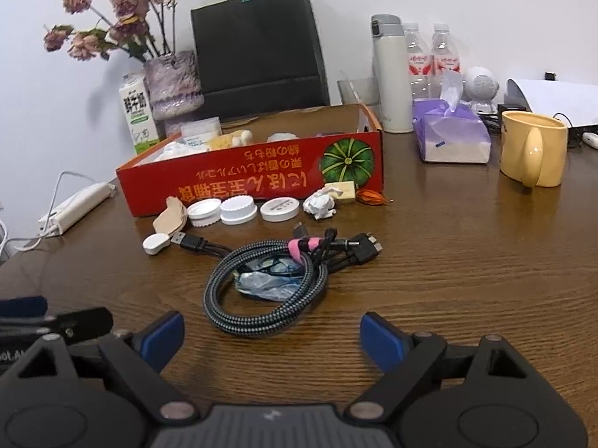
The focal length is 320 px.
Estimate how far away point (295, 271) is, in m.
0.232
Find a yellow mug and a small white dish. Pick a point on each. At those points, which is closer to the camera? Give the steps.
Yellow mug: at (533, 148), depth ~ 25.0 cm
Small white dish: at (155, 242), depth ~ 31.2 cm
Compare the depths: 25.0 < 31.2
Answer: yellow mug
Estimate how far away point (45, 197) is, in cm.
106.9
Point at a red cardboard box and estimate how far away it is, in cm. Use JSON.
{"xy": [228, 183], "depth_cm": 36.2}
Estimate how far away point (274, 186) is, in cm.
35.6
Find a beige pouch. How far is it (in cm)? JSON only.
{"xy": [170, 219], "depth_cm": 36.0}
